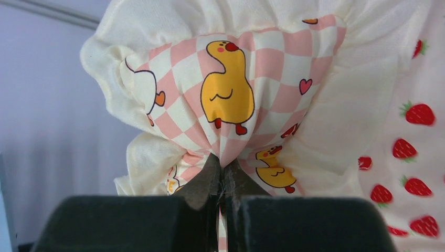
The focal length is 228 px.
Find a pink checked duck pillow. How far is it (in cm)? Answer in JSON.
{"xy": [230, 90], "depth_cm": 10.9}
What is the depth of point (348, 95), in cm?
14.8
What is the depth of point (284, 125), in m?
0.129
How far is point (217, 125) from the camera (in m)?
0.114
